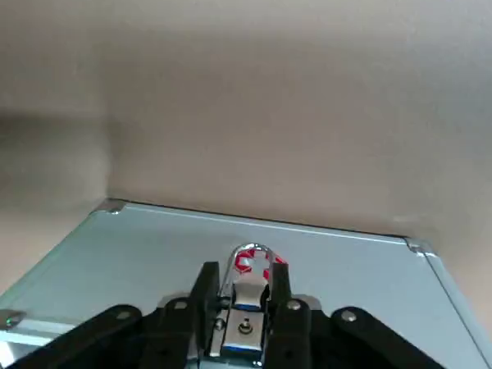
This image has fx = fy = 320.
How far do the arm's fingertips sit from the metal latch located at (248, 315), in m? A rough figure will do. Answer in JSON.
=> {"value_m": 0.02}
